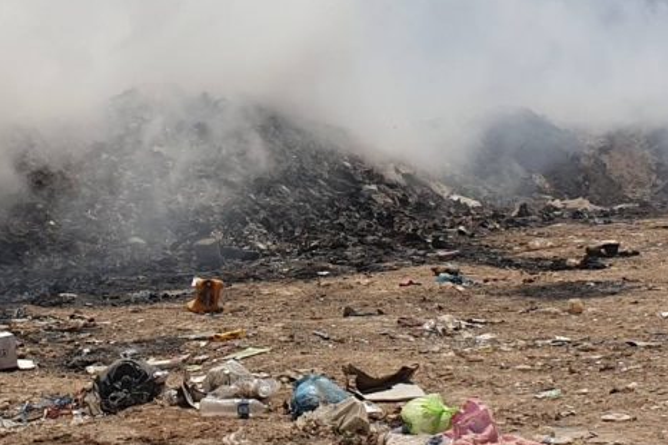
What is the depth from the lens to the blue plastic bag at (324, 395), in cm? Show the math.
Edge pixels: (291, 414), (351, 393)
Actual size across the view ≈ 37.8 cm
Size in pixels = √((351 - 291)² + (414 - 393)²) = 64 px
Focal length ≈ 1130 px
Distance = focal length · actual size / size in pixels = 1130 · 37.8 / 64 = 667.4 cm
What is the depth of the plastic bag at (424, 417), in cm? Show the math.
Edge pixels: (400, 412), (456, 412)
Actual size across the view ≈ 30.6 cm
Size in pixels = 456 - 400 = 56 px
Distance = focal length · actual size / size in pixels = 1130 · 30.6 / 56 = 617.5 cm
